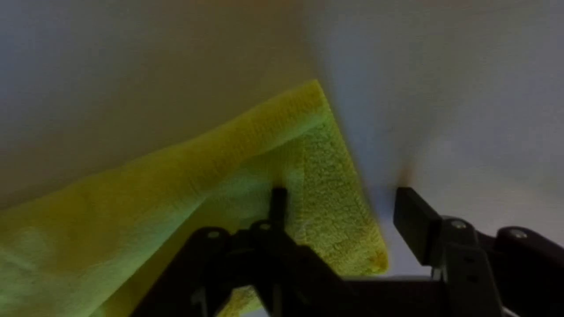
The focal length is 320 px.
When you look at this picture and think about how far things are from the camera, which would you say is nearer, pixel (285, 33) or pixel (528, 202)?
That would be pixel (285, 33).
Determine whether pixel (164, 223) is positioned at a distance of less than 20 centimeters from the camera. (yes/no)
Yes
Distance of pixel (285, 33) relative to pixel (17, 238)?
Somewhere around 15.4 centimeters.
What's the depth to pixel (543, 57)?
Estimated at 14.0 centimeters.
